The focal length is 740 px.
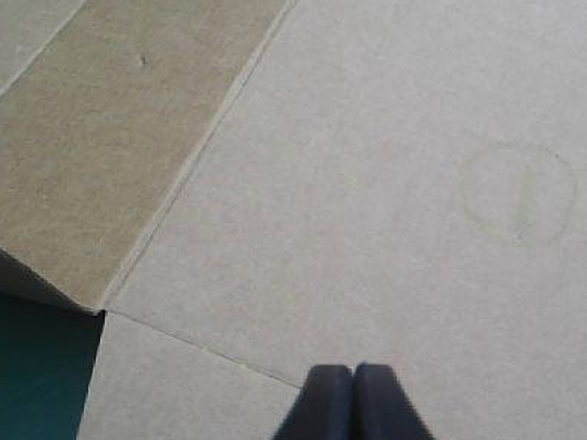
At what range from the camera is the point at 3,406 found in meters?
0.241

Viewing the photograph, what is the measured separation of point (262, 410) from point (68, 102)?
0.156 m

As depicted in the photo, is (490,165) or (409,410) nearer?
(409,410)

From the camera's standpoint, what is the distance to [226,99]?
12.38 inches

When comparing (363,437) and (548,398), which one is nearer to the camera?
(363,437)

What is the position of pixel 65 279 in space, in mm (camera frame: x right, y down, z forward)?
(-78, 20, 261)

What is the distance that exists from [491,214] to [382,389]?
7.56 inches

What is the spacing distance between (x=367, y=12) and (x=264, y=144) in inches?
3.80

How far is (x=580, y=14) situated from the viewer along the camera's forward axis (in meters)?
0.357

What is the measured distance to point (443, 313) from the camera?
0.260 metres

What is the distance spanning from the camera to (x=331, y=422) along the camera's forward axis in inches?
3.82

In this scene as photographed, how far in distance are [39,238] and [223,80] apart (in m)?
0.103

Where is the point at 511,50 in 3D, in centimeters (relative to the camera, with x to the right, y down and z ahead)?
(10.1, -7.9, 34.0)

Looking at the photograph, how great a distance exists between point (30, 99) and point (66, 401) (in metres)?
0.135

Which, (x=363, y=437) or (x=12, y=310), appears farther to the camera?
(x=12, y=310)

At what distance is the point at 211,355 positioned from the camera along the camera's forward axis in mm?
248

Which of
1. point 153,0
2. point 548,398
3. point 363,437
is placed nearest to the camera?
point 363,437

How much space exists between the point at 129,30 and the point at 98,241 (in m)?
0.115

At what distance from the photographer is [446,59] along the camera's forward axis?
33.5 centimetres

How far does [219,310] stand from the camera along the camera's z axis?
0.844ft

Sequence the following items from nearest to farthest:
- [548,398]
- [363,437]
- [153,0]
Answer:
1. [363,437]
2. [548,398]
3. [153,0]

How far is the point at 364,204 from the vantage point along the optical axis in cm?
28.5

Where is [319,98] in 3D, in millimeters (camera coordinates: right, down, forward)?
(11, -52, 317)
